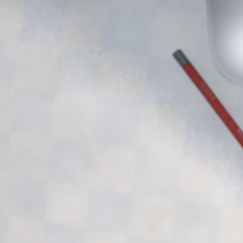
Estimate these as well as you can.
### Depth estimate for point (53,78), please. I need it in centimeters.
39.2

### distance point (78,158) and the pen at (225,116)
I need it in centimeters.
13.5

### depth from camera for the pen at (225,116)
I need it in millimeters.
354

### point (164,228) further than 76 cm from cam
no

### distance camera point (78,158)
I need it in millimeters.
394

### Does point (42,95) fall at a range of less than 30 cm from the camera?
no

